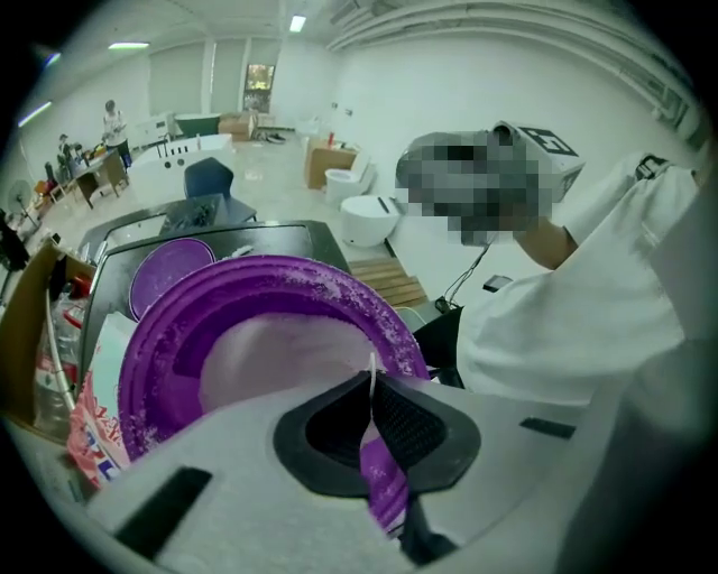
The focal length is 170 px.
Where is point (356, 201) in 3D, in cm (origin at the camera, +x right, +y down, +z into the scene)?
(-9.6, -92.4, 170.1)

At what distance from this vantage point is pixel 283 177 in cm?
224.2

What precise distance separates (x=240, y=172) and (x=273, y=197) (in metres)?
0.969

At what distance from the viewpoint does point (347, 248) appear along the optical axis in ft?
6.218

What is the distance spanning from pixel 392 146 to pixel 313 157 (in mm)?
1052

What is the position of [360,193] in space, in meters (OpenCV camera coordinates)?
(-0.062, -1.320, 2.199)

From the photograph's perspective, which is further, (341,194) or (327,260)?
(341,194)

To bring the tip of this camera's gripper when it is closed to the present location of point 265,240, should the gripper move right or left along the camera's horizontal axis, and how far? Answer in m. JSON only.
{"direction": "left", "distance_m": 0.199}

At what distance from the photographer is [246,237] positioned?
0.280 m

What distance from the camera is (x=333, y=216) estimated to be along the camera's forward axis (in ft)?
6.990

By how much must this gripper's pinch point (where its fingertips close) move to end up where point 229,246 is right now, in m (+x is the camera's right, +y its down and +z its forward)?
(-0.256, -0.129, 0.147)

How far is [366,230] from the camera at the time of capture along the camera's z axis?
5.778 feet

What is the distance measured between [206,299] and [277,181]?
290.2 centimetres

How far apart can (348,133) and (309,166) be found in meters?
1.268

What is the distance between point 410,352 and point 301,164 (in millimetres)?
3608

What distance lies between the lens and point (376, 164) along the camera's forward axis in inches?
80.45

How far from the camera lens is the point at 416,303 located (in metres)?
1.607

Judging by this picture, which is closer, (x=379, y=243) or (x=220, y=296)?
(x=220, y=296)

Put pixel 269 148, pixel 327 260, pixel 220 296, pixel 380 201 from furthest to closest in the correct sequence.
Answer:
pixel 269 148, pixel 380 201, pixel 327 260, pixel 220 296

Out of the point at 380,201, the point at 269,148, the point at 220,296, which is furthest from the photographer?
the point at 269,148

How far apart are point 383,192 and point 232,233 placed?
214.6 centimetres

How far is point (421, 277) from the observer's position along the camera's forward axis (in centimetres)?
171.5

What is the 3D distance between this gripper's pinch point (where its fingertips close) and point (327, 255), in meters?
0.257

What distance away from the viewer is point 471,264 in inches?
49.18

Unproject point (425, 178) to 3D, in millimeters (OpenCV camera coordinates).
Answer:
(42, -76, 103)

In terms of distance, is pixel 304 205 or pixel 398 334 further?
pixel 304 205
